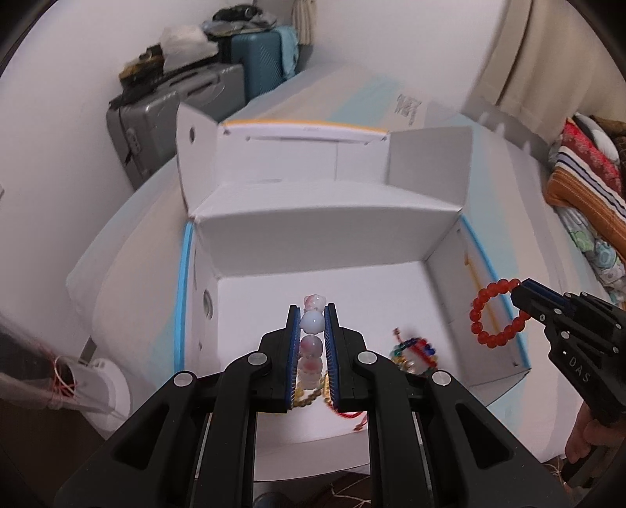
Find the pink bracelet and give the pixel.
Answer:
(312, 322)

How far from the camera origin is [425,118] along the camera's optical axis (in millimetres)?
780

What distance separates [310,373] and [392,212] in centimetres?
21.7

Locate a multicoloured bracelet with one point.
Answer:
(415, 350)

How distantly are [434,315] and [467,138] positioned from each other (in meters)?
0.260

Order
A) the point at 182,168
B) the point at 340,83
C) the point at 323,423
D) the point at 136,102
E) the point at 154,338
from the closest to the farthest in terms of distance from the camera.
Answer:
the point at 182,168 < the point at 323,423 < the point at 154,338 < the point at 136,102 < the point at 340,83

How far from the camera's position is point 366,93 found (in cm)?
81.7

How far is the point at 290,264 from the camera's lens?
0.320m

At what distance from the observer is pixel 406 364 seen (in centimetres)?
27.5

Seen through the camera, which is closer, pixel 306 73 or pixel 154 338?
pixel 154 338

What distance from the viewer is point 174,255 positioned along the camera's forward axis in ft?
1.113

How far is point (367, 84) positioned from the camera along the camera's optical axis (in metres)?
0.870

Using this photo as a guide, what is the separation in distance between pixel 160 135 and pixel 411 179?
0.646 meters

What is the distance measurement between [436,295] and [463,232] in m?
0.112

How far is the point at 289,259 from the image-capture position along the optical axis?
31.3 centimetres

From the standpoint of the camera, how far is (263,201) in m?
0.257

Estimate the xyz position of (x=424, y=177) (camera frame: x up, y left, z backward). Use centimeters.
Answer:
(13.5, -19.0, -35.8)

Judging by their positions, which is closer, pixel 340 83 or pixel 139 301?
pixel 139 301

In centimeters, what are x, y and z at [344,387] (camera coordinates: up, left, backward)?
(-4.0, -1.0, -6.6)
